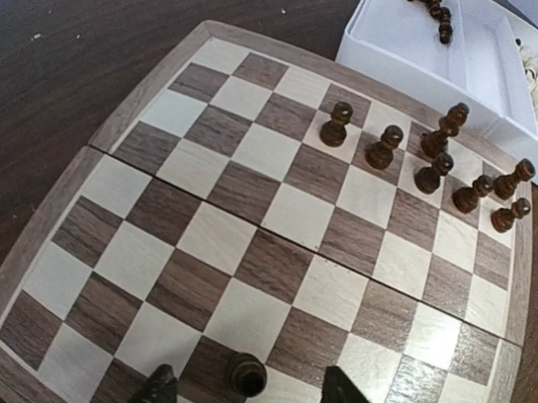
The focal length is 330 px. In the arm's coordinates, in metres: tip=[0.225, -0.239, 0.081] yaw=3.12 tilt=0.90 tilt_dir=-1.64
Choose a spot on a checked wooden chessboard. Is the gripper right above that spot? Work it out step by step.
Checked wooden chessboard: pixel (208, 234)
Spot straight below the gripper: (245, 379)
Gap right in the image ~ -0.018 m
Gap up in the image ~ 0.067 m
Image right, in the arm's axes = (cos(yaw), sin(yaw)) = (cos(3.12), sin(3.12)) = (-1.000, 0.022)
Image up, in the arm's axes = (-sin(yaw), cos(yaw)) = (-0.022, -1.000)
Move = gap right * image right + gap up * image up = -0.018 * (-1.000, 0.022) + 0.067 * (-0.022, -1.000) = (0.017, -0.067) m
Goal = tip + move = (0.225, -0.239) + (0.017, -0.067) = (0.242, -0.306) m
Length of the move = sqrt(0.017**2 + (-0.067)**2) = 0.069 m
Lined up (within 0.02 m)? 0.069 >= 0.02, so no
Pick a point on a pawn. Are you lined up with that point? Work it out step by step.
Pawn: pixel (379, 155)
Spot straight below the gripper: (245, 379)
Gap right in the image ~ 0.074 m
Gap up in the image ~ 0.113 m
Image right, in the arm's axes = (cos(yaw), sin(yaw)) = (cos(3.12), sin(3.12)) = (-1.000, 0.022)
Image up, in the arm's axes = (-sin(yaw), cos(yaw)) = (-0.022, -1.000)
Move = gap right * image right + gap up * image up = 0.074 * (-1.000, 0.022) + 0.113 * (-0.022, -1.000) = (-0.076, -0.111) m
Goal = tip + move = (0.225, -0.239) + (-0.076, -0.111) = (0.149, -0.350) m
Length of the move = sqrt((-0.076)**2 + (-0.111)**2) = 0.135 m
Lined up (within 0.02 m)? 0.135 >= 0.02, so no
